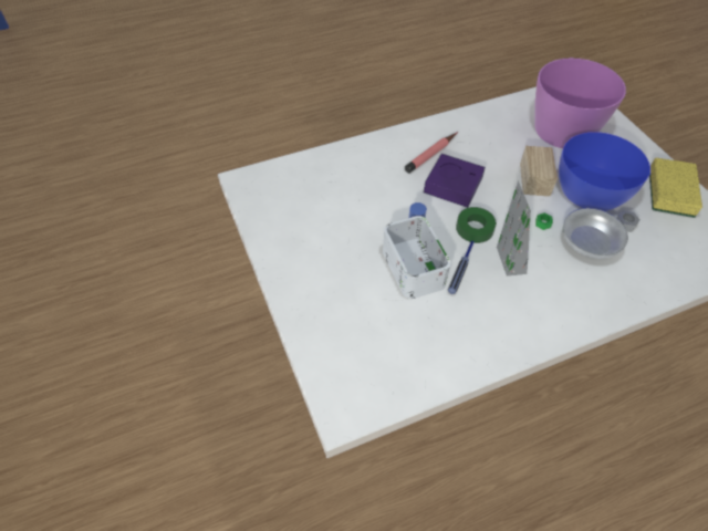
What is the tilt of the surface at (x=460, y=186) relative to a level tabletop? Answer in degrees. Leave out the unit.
1

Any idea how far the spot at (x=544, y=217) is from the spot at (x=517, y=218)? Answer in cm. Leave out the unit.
15.9

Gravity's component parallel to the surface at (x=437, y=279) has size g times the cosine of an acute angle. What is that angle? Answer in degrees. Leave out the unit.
0

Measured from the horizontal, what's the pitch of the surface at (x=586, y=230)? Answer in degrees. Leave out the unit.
2

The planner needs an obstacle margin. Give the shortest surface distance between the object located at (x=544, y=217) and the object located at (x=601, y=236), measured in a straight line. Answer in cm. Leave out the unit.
1.7

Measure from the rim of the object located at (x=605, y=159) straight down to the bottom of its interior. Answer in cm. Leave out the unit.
6.5

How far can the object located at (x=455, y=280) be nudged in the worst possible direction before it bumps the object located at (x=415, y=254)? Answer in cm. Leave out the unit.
0.6

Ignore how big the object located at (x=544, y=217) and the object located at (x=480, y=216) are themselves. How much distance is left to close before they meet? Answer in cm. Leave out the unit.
7.1

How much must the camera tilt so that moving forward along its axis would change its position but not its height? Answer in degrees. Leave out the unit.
53

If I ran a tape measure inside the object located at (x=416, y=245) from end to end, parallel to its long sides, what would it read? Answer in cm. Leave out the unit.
10.3

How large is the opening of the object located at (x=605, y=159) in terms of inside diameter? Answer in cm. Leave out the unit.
14.3

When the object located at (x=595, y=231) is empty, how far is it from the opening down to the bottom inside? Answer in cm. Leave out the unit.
2.3

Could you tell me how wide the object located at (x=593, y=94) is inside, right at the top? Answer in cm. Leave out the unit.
15.0

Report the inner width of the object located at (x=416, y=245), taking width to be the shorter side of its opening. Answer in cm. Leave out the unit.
6.5

